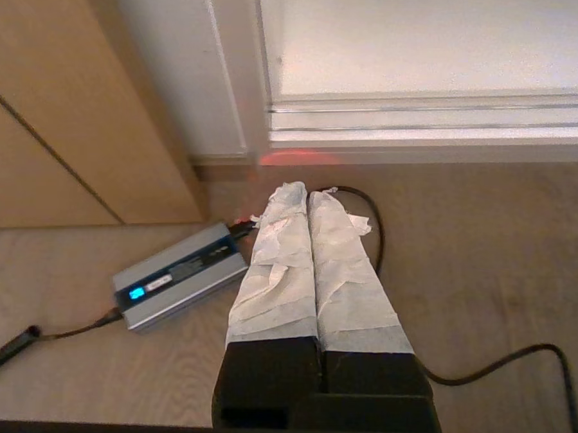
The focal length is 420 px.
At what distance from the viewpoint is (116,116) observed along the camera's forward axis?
1.616 ft

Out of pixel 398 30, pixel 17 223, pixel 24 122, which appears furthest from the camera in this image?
pixel 398 30

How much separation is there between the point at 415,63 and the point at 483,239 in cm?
36.4

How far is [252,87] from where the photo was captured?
0.649 meters

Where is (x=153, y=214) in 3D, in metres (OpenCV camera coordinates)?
(-0.249, -0.003, 0.751)

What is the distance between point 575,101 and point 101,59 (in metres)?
0.813

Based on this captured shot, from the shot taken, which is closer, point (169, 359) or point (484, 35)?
point (169, 359)

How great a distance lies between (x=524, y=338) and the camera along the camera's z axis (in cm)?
70.2

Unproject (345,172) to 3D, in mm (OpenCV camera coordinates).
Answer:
(110, -88, 841)

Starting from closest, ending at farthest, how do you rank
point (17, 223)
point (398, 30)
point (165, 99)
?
point (165, 99)
point (17, 223)
point (398, 30)

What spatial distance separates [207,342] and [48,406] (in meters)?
0.289

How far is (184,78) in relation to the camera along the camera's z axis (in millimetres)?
617

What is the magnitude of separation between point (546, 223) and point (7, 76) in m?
0.863

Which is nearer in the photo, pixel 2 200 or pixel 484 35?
pixel 2 200

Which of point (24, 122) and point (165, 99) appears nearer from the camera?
point (24, 122)

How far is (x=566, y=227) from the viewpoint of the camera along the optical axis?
2.557 ft

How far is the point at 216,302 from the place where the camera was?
0.740 meters

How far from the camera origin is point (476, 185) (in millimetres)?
820

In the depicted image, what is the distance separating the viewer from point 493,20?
87.6 centimetres

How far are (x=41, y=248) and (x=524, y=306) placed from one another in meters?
0.892

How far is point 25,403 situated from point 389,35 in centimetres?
97.5

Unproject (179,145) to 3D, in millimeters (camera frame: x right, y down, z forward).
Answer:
(-167, -107, 622)

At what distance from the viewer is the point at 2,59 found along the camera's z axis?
0.405 metres
